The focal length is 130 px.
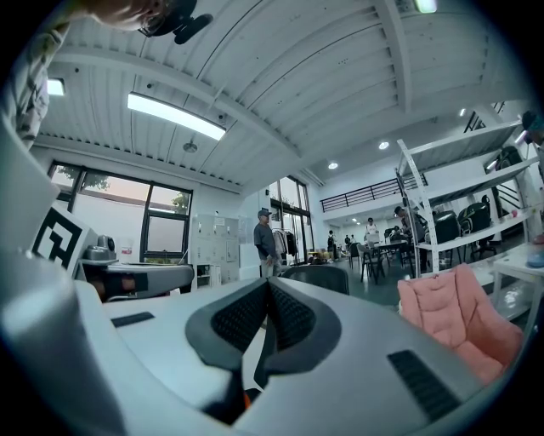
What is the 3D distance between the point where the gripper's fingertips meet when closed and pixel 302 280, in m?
0.454

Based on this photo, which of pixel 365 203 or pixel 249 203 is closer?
pixel 249 203

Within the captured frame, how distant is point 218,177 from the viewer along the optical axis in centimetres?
295.2

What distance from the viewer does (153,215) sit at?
7.102 ft

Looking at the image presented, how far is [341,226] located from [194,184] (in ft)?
19.056

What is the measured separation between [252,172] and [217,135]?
149.5cm

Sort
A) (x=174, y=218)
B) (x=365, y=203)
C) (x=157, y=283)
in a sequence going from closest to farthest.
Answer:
(x=157, y=283) < (x=174, y=218) < (x=365, y=203)

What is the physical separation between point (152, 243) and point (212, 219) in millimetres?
1437

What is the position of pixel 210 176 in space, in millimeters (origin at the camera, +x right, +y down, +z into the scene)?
(-1420, -955, 2826)

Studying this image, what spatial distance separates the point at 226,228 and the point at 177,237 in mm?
1185

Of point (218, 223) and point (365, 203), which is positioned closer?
point (218, 223)

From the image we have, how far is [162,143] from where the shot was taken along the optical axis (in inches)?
65.20

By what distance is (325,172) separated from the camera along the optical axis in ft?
16.960

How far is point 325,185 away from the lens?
17.688 feet

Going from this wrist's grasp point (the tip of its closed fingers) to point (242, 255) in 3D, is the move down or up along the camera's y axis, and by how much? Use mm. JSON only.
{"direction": "down", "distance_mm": 797}

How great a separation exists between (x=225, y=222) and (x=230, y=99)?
2089 millimetres

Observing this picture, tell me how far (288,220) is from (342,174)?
3.131 meters

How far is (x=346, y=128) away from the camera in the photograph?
5.339 feet

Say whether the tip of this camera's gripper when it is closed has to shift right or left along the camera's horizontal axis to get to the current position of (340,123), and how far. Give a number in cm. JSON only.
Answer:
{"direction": "right", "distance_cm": 108.6}

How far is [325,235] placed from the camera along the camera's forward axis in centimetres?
520.1

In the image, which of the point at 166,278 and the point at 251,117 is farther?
the point at 251,117

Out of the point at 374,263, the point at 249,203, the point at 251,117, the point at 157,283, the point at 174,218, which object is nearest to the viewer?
the point at 157,283

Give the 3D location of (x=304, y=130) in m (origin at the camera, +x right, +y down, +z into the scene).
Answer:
(0.543, -1.358, 1.774)

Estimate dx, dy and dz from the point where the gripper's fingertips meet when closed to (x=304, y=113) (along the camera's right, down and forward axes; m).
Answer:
(0.484, -1.482, 1.367)

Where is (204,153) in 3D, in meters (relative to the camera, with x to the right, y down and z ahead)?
(-1.220, -1.173, 2.100)

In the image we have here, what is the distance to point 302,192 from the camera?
565.6cm

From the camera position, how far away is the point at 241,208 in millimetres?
3482
